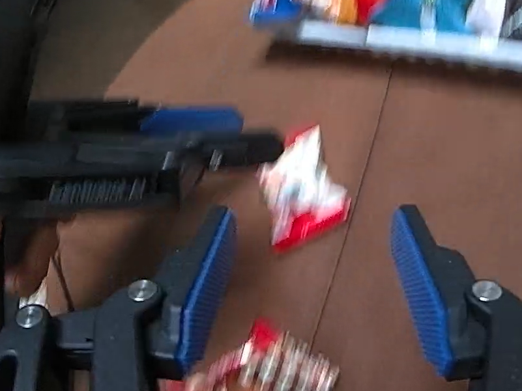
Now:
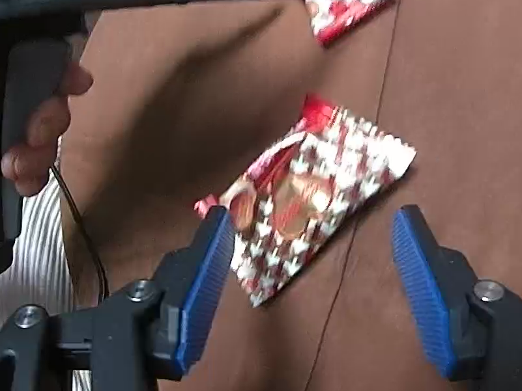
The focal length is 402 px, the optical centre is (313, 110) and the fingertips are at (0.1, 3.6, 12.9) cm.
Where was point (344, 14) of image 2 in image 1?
[299, 225]
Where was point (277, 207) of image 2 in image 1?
out of view
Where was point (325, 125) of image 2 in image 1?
[269, 343]
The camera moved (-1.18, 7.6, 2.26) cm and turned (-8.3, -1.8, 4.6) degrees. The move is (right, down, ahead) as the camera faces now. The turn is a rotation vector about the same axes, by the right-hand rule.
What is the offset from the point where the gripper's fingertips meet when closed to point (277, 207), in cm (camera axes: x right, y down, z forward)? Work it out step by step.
Same point in image 1: out of view, so can't triangulate
Depth by eye ≈ 14.4 cm
Right of the camera = (x - centre x) * depth / focal length = (277 - 313) * 14.4 / 402 = -1.3 cm
Down from the camera = (y - centre y) * depth / focal length = (207 - 110) * 14.4 / 402 = 3.5 cm
From the fingertips = (right, down, depth) - fingertips = (-1.3, 3.5, 14.4) - (0.1, 3.6, 12.9) = (-1.4, -0.1, 1.5) cm
Would closing now pinch that exact spot? maybe
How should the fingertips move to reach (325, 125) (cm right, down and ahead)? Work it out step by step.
Same point in image 1: (269, 343)
Lens distortion: too large to triangulate
Depth by eye ≈ 15.5 cm
Right of the camera = (x - centre x) * depth / focal length = (325 - 313) * 15.5 / 402 = 0.5 cm
Down from the camera = (y - centre y) * depth / focal length = (125 - 110) * 15.5 / 402 = 0.6 cm
From the fingertips = (right, down, depth) - fingertips = (0.5, 0.6, 15.5) - (0.1, 3.6, 12.9) = (0.4, -3.0, 2.6) cm
Would closing now pinch that exact spot? no
